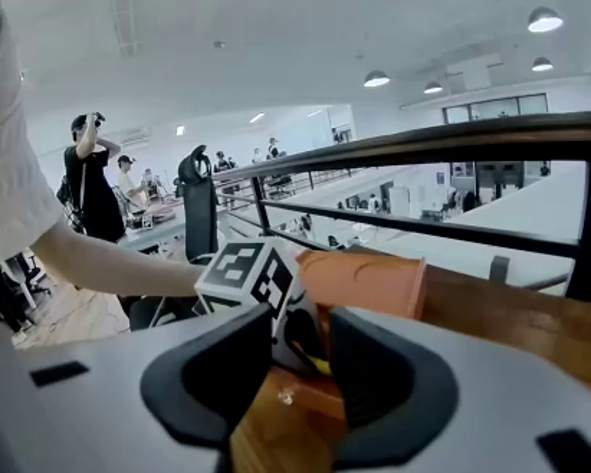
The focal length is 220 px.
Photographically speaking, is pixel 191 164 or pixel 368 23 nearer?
pixel 191 164

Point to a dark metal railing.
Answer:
[502, 138]

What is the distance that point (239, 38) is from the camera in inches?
92.55

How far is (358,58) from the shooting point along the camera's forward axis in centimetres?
345.6

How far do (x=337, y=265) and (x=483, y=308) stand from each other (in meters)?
0.259

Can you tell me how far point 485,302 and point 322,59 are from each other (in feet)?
14.979

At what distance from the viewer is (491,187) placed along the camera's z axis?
15.766ft

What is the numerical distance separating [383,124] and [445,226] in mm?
5778

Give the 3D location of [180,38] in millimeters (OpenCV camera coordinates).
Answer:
(-1637, -2648, 2020)

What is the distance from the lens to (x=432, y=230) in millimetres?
461

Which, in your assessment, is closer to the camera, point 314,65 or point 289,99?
point 314,65

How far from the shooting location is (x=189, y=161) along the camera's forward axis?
0.894 metres

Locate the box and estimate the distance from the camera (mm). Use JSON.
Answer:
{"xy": [364, 279], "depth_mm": 345}

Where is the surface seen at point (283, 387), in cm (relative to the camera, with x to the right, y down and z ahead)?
(-1.6, 19.9, 26.2)

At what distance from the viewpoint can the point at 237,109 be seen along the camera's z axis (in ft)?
11.378

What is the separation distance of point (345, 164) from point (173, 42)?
3.380 meters

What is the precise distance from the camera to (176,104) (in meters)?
2.814

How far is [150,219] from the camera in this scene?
1343 millimetres

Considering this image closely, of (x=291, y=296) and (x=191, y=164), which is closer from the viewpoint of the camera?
(x=291, y=296)

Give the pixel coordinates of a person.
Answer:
(91, 174)
